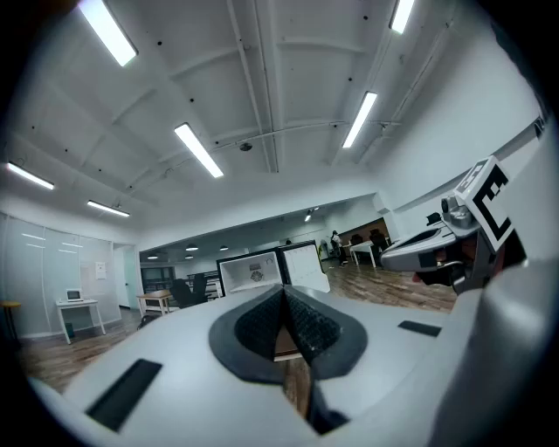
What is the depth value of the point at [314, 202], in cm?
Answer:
It's roughly 336.2 centimetres from the lens.
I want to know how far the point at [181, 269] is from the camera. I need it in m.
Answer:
Roughly 4.217 metres from the viewpoint.
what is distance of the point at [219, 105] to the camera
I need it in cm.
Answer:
Maybe 159.3 centimetres.
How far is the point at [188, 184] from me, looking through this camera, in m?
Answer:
It's about 3.330 metres away.
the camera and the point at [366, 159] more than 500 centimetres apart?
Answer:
No.
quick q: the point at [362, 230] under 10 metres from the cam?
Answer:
Yes.
